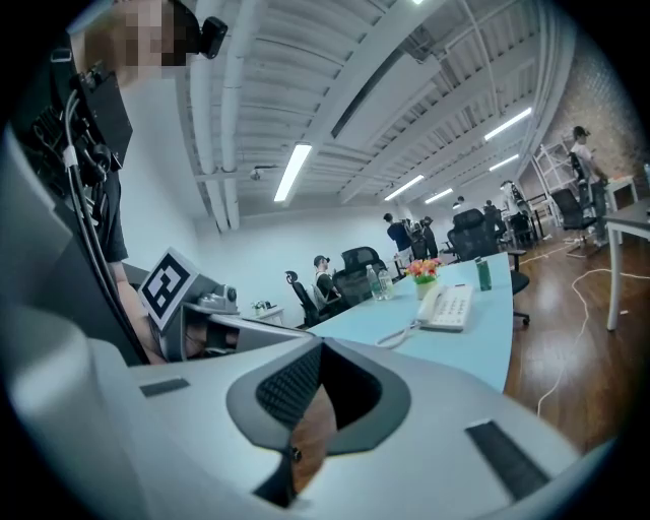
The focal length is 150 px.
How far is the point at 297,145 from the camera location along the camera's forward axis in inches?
55.99

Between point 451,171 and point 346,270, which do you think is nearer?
point 346,270

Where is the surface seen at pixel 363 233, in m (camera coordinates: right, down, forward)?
(0.992, -0.680, 3.983)

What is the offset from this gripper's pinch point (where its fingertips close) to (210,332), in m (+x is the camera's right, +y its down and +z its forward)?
(-0.106, 0.020, 0.016)

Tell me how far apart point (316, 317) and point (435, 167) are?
14.889ft

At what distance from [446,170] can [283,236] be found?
5.191 m

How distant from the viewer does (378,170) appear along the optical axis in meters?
2.893

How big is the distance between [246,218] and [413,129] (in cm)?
363.7

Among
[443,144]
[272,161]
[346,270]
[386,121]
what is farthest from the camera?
[443,144]

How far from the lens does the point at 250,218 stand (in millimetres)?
2977

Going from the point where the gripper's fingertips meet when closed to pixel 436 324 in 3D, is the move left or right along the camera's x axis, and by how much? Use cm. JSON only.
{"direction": "right", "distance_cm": 33.2}

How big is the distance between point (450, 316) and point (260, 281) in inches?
116.67

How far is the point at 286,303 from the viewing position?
2925 millimetres

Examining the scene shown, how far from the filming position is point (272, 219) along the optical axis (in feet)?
10.378

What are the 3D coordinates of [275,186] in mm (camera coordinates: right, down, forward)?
(-1014, -1471, 2877)

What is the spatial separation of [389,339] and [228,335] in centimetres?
46.8

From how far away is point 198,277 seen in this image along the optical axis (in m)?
0.123

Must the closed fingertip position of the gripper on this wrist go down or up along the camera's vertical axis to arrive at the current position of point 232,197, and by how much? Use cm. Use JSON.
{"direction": "up", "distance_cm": 92.4}

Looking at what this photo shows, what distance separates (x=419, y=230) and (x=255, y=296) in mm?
3328

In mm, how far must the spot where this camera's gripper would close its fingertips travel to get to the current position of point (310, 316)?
2204

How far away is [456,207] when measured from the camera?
405.1 cm

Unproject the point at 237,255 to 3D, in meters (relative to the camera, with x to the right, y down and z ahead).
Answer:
(-1.720, -0.063, 2.750)

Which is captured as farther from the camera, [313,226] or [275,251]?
[313,226]

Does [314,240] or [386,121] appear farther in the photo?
[314,240]

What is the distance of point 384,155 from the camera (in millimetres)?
2657

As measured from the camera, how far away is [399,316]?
0.586m

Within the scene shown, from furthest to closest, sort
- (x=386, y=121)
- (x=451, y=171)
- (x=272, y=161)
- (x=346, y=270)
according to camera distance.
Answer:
1. (x=451, y=171)
2. (x=272, y=161)
3. (x=386, y=121)
4. (x=346, y=270)
